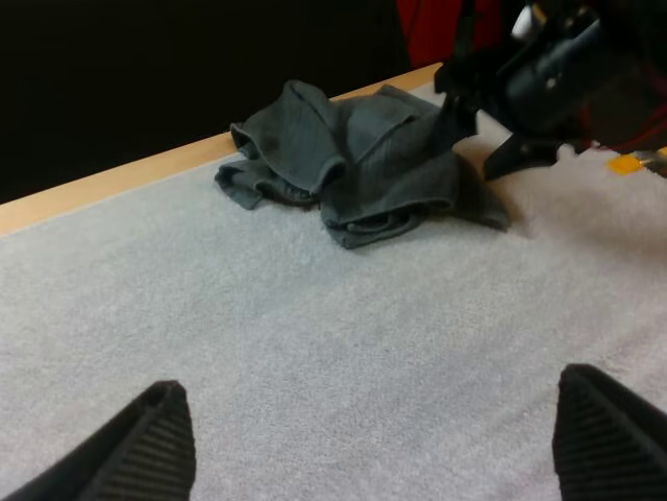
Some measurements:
Input: Tell me how far into the scene the towel @ 354,168 sits, measured from the camera. Use mm. No need to be exact.
Output: Approximately 654 mm.
Input: From the towel @ 354,168, how far is point 59,371, in mm? No need to be exact.
Output: Approximately 333 mm.
Input: Given 1000 mm, is point 72,27 nearer the camera than that?
Output: Yes.
Input: How far would I have to move to get from point 298,146 to point 248,317 in a straight line, in mm? No need to be exact.
Output: Approximately 210 mm.
Input: Which has more distance from the camera: point 298,146 or point 321,384?
Output: Point 298,146.
Input: What's the camera depth reading for point 287,379, in mm? No need to be exact.
Output: Approximately 492 mm.
Input: Work out how far point 626,74 is from the camera's viewpoint. Use mm. No need to be exact.
Output: Approximately 441 mm.
